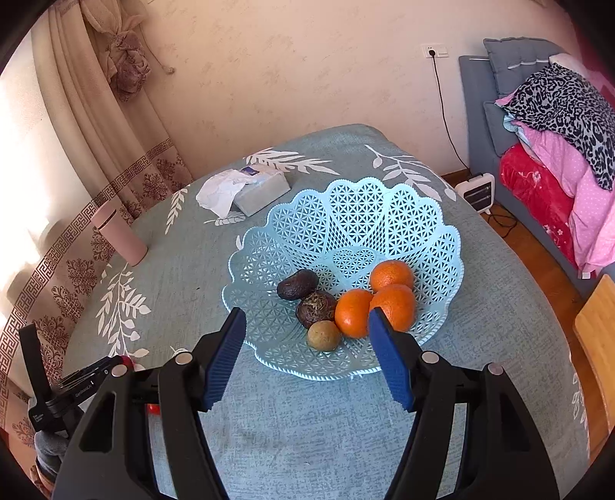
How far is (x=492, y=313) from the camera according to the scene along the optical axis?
0.150m

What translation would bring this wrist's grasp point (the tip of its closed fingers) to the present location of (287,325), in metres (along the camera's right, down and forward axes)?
(-0.018, 0.032, 0.086)

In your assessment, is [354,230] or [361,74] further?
[361,74]

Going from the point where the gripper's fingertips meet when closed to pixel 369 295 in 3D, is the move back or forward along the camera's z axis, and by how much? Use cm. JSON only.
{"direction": "forward", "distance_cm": 5.6}

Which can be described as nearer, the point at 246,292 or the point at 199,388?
the point at 199,388

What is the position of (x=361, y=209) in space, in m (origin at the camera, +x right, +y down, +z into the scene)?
(0.066, -0.050, 0.268)

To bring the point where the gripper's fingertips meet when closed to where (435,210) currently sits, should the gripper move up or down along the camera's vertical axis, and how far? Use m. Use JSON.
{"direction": "up", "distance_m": 0.075}

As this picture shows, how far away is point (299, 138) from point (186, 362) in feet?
1.810

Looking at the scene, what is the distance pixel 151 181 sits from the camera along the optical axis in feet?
2.628

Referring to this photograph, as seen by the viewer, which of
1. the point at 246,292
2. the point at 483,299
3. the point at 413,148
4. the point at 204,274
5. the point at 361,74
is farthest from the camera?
the point at 413,148

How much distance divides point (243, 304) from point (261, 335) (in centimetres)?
3.8

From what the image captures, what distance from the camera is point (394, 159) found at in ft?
1.216

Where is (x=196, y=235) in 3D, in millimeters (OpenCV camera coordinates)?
(-204, -32, 415)

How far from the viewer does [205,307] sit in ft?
0.934

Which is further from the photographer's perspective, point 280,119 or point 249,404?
point 280,119

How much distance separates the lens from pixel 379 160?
38.5 cm

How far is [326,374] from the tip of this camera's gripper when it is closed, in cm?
4.4

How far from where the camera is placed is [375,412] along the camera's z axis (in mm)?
142

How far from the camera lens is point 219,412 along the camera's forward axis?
17.8 cm

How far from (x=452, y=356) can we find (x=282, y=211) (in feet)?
0.765

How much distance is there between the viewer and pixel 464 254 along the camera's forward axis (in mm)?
200

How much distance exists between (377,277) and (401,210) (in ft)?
0.293

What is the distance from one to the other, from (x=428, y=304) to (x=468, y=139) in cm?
159.4

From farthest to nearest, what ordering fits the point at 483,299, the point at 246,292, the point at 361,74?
the point at 361,74 > the point at 246,292 > the point at 483,299

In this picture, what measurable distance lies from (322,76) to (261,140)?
0.462 m

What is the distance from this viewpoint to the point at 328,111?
1055 millimetres

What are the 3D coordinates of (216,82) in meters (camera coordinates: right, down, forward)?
(-0.436, -0.835, 0.884)
